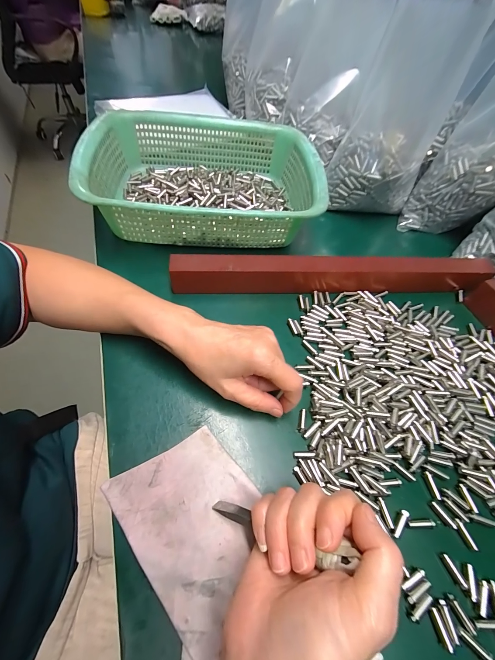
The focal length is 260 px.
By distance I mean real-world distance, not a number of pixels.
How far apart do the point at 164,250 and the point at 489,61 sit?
0.484 meters

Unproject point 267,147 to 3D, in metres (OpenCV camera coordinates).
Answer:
(0.029, -0.287, 0.425)

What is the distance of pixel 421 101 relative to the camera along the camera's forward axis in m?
0.373

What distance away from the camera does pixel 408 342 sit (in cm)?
29.9

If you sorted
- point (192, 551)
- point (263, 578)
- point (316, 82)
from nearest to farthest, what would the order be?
1. point (263, 578)
2. point (192, 551)
3. point (316, 82)

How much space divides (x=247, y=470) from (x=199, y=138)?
46.3 centimetres

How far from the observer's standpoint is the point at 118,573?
16.9 centimetres

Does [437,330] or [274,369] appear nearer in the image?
[274,369]

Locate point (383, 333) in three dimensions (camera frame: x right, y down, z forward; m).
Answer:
(0.154, 0.005, 0.303)

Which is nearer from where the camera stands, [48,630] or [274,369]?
[274,369]

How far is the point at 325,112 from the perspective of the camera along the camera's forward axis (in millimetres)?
426

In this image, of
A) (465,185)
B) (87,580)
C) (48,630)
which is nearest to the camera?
(48,630)

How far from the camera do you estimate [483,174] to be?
1.181 feet

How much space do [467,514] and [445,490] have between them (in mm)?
20

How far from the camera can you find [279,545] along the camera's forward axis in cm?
14.7

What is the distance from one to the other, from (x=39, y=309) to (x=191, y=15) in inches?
52.12

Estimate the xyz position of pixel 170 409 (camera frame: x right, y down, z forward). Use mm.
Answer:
(-72, 74, 234)

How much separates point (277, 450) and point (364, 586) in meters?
0.116

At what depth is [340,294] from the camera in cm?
33.2

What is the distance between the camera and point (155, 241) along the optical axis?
335 millimetres

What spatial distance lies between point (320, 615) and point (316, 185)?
1.272 ft

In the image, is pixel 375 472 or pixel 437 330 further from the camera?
pixel 437 330

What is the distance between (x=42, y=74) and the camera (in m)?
1.525
